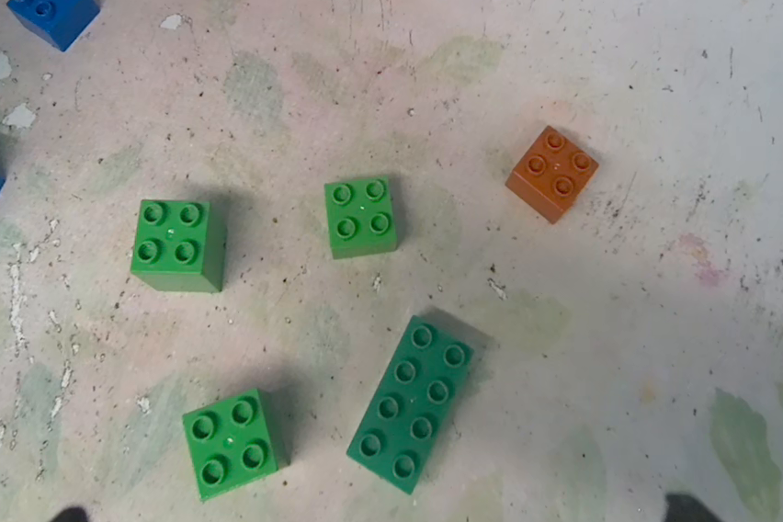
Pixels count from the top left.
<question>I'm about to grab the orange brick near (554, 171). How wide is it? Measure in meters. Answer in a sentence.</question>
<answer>The real-world width of the orange brick near (554, 171) is close to 0.031 meters.</answer>
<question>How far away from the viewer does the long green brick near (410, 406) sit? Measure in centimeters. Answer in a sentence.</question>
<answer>Measured from the camera, the long green brick near (410, 406) is 26.8 centimeters away.</answer>
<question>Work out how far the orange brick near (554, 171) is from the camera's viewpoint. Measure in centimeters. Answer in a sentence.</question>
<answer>Along the camera's viewing axis, the orange brick near (554, 171) is 30.3 centimeters out.</answer>
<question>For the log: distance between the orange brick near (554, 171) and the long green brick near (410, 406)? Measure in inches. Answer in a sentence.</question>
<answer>distance from the orange brick near (554, 171) to the long green brick near (410, 406) is roughly 4.9 inches</answer>
